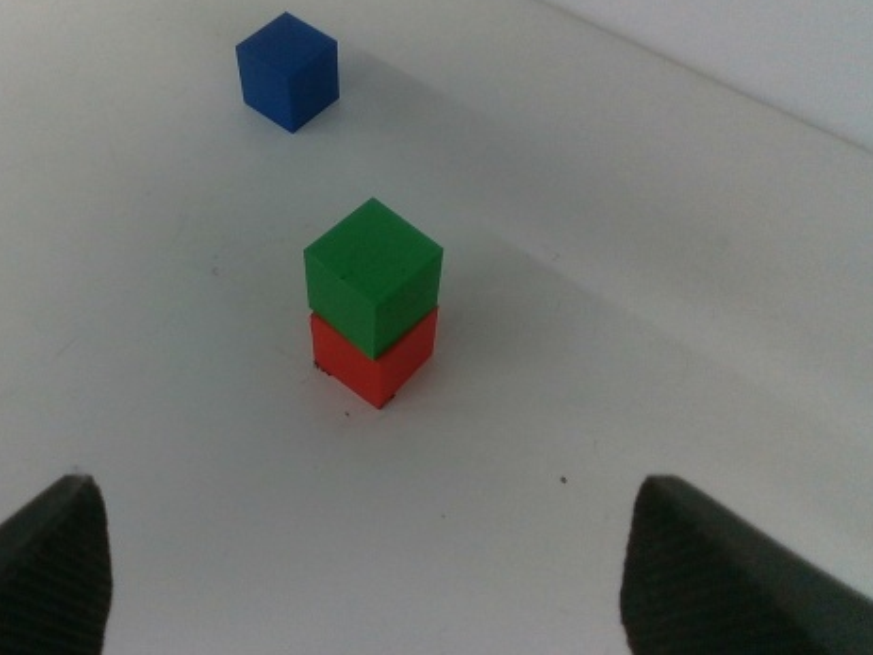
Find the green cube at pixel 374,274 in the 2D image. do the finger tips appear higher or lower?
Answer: Lower.
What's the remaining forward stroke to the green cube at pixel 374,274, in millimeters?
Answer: 277mm.
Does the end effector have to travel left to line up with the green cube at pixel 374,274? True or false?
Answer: false
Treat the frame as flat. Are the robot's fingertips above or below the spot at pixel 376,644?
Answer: Above.
